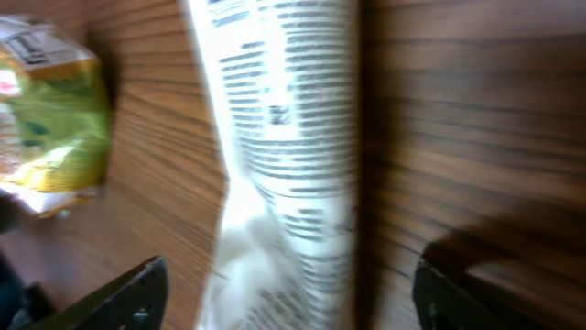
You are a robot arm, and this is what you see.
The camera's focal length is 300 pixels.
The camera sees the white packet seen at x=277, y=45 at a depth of 7.4cm.
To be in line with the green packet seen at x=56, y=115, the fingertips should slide 14.0cm to the left.
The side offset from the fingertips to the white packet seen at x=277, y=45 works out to 0.3cm to the left.
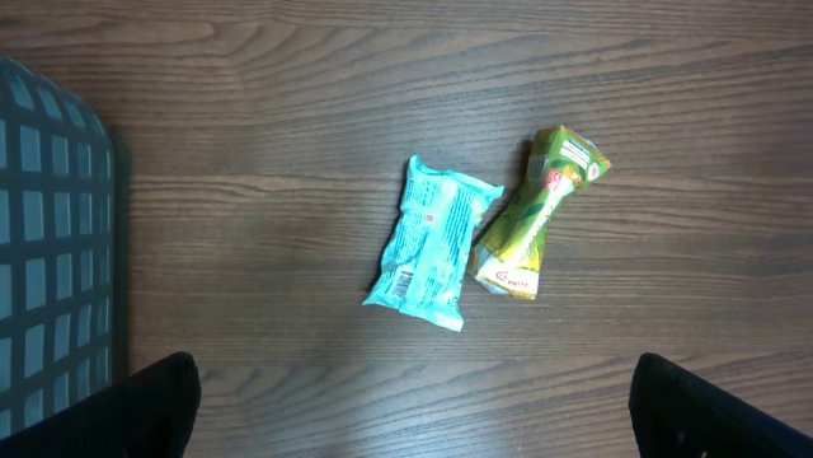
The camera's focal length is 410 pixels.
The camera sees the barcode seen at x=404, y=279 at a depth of 32.9cm.
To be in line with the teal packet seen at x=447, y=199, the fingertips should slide 3.2cm to the right.
